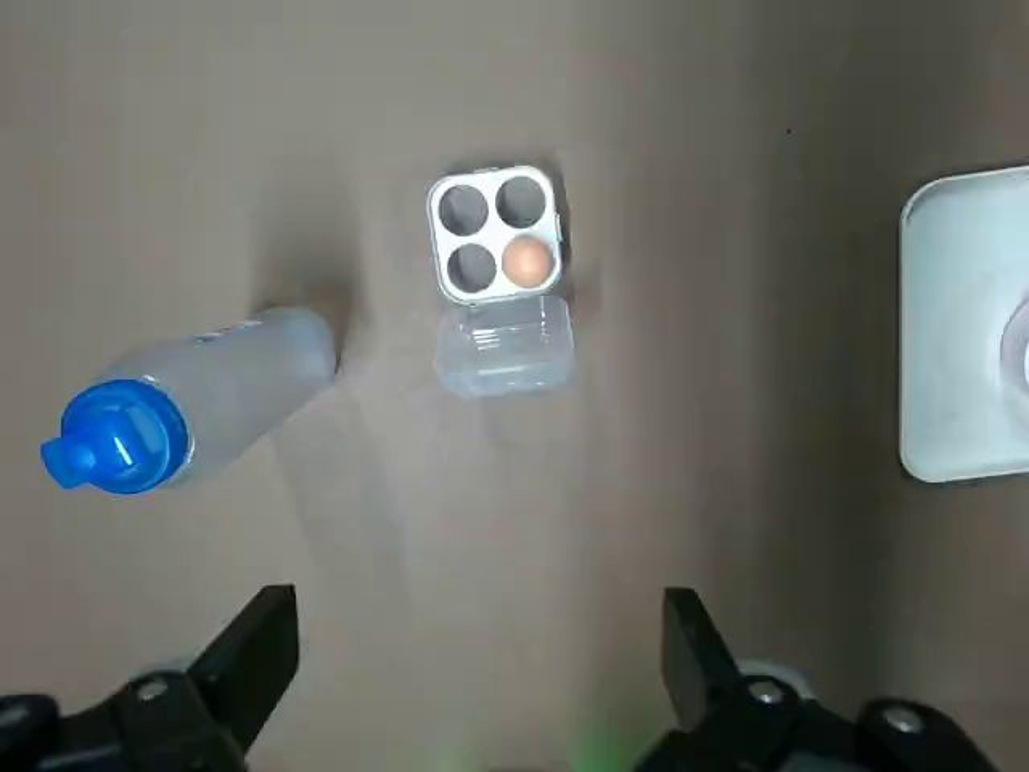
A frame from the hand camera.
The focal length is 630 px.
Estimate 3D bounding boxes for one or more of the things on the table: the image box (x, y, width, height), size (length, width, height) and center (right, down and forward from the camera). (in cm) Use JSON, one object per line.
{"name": "clear plastic bottle", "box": [40, 307, 298, 187], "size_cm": [7.4, 7.3, 25.9], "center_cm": [-19.5, -0.7, 43.7]}
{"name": "egg carton", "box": [426, 166, 137, 140], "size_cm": [10.4, 10.2, 3.5], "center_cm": [-1.5, -12.4, 52.0]}

